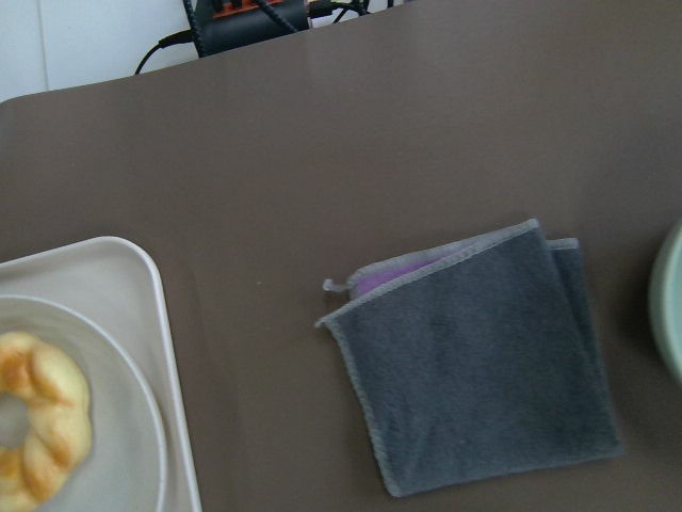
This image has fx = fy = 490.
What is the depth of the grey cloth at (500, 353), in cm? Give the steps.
Actual size ≈ 14.0 cm
Edges: (353, 385), (591, 334)
Size in the image = √((591 - 353)² + (385 - 334)²) = 243 px
Distance from the camera = focal length × actual size / size in the image = 490 × 14.0 / 243 = 28.2 cm
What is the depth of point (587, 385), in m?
0.275
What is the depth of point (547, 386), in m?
0.279
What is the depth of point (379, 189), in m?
0.314
